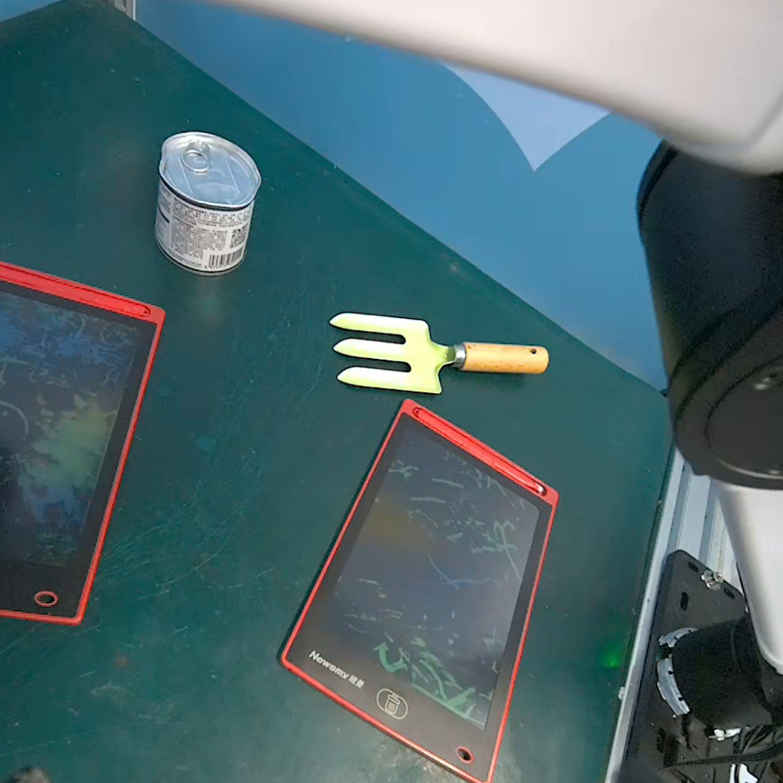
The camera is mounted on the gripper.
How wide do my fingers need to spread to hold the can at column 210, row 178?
6.7 cm.
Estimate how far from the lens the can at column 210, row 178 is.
40.3 cm.
